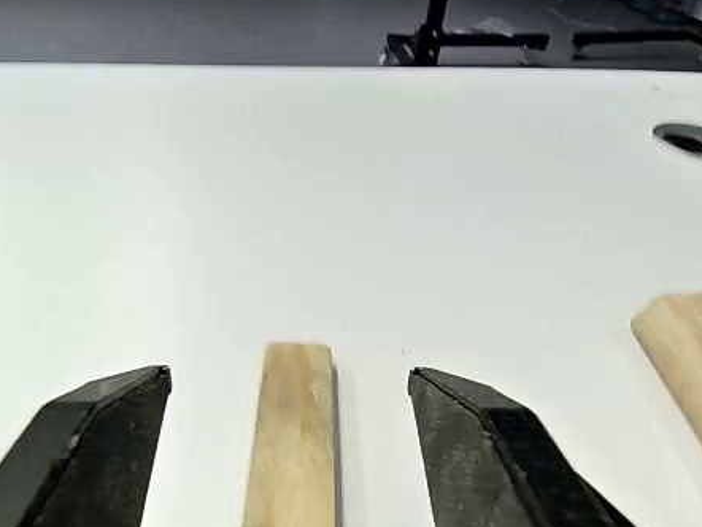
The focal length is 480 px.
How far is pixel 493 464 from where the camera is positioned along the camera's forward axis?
6.5cm

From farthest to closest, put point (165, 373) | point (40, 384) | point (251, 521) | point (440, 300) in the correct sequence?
point (440, 300), point (40, 384), point (251, 521), point (165, 373)

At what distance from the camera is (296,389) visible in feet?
0.495

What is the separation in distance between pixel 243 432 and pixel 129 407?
84 millimetres

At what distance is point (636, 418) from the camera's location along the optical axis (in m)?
0.175

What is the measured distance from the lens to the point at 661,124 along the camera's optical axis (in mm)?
368

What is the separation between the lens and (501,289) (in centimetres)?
22.2

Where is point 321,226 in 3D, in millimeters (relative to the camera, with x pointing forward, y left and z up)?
(247, 15, 18)

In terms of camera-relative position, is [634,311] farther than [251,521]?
Yes

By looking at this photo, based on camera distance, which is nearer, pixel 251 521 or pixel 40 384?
pixel 251 521

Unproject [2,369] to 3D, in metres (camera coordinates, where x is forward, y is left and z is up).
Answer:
(0.162, 0.127, -0.038)

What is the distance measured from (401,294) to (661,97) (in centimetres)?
31.3

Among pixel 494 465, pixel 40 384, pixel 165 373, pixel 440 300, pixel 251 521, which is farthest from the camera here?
pixel 440 300

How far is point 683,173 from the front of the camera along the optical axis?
0.316 m

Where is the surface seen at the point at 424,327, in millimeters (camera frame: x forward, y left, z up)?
(198, -30, -27)

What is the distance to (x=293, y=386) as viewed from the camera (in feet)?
0.498

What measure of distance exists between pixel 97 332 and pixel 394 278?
0.418 ft

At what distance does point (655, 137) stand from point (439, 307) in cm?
23.4

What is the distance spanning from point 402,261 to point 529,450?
167 millimetres

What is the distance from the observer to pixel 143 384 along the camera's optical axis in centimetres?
8.2

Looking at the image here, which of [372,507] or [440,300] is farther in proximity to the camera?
[440,300]

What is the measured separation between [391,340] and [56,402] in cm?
13.9

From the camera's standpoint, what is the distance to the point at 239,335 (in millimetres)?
185
